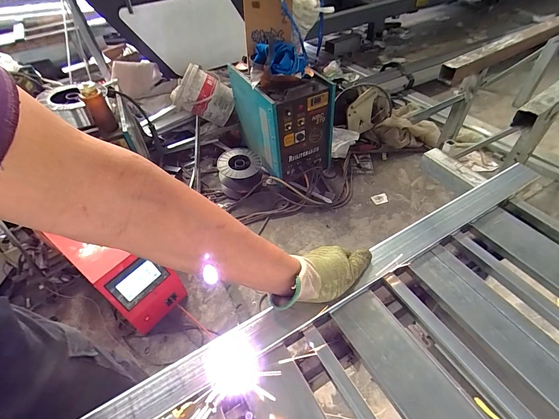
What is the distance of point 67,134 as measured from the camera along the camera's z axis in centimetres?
24.1

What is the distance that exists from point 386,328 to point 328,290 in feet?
0.344

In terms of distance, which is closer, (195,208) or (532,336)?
(195,208)

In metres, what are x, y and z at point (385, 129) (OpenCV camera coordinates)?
(0.765, -0.581, 2.164)

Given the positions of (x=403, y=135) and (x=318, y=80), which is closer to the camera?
(x=318, y=80)

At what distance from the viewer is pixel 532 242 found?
51.5cm

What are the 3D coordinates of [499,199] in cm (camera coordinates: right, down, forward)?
(42.2, -2.0, 57.5)

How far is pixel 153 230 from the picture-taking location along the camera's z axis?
0.295 meters

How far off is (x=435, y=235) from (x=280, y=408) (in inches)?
14.79

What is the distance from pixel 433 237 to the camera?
526 millimetres

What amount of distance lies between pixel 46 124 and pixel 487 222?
2.154ft

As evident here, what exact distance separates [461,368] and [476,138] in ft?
6.893

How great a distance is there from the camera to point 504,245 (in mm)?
530

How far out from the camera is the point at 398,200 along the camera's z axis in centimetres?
181.7

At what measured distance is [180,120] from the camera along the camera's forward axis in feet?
7.117

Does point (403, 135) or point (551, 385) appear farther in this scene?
point (403, 135)

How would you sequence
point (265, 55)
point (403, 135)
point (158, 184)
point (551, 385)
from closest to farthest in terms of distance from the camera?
point (158, 184) < point (551, 385) < point (265, 55) < point (403, 135)

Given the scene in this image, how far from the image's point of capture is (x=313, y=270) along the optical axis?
1.406ft

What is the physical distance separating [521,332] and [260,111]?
4.672ft

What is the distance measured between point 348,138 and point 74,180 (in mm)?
1884

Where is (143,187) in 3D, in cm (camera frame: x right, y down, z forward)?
(-12.5, -2.0, 27.6)

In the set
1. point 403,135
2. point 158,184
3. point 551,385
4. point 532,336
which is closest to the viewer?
point 158,184

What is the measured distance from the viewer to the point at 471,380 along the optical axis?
0.390 meters
